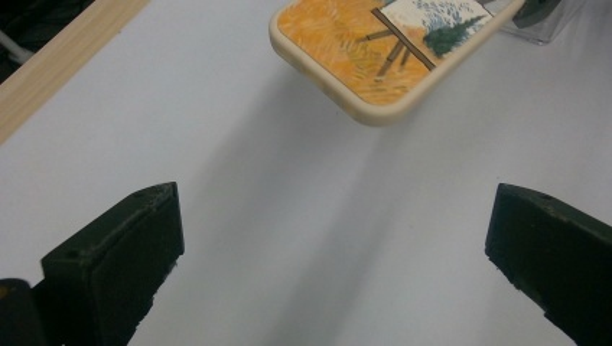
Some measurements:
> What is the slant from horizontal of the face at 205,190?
About 0 deg.
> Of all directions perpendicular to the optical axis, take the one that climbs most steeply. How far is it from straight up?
About 66 deg.
